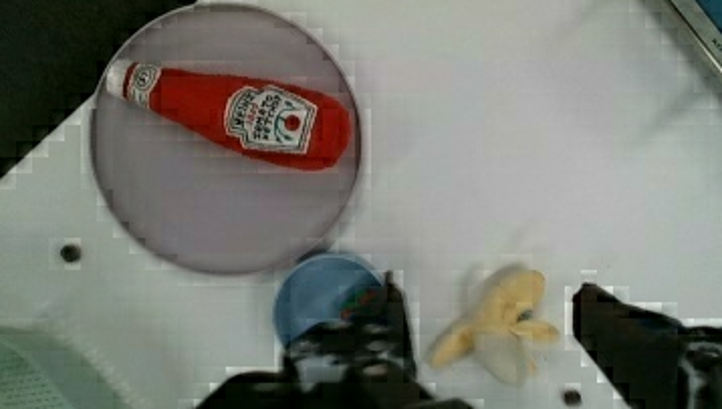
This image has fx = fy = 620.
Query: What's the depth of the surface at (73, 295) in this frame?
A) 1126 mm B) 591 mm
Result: B
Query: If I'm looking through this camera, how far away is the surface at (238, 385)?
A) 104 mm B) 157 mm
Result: A
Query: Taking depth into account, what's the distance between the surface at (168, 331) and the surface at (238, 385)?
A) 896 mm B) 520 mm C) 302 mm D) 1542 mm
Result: B
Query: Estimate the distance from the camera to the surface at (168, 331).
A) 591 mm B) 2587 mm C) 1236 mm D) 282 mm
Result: A
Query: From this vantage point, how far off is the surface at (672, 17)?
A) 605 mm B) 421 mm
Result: A
